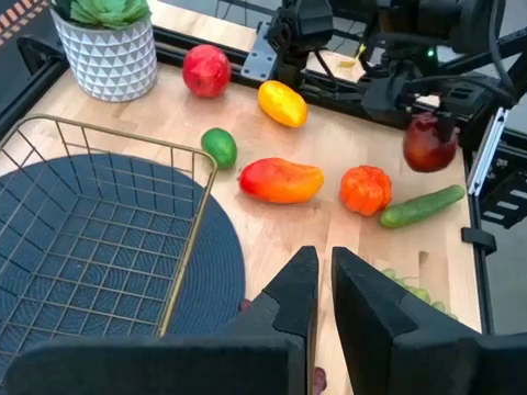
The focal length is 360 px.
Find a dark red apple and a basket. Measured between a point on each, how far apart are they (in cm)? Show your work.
Dark red apple: at (428, 143), depth ≈ 49.8 cm
Basket: at (70, 218), depth ≈ 45.9 cm
Gap across the image ≈ 49.1 cm
Depth gap = 49.8 - 45.9 = 3.9 cm
Distance = √(gap across the image² + depth gap²) = √(49.1² + 3.9²) = 49.3 cm
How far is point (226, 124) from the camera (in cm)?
59.9
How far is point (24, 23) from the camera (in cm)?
179.4
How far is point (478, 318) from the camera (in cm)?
49.4
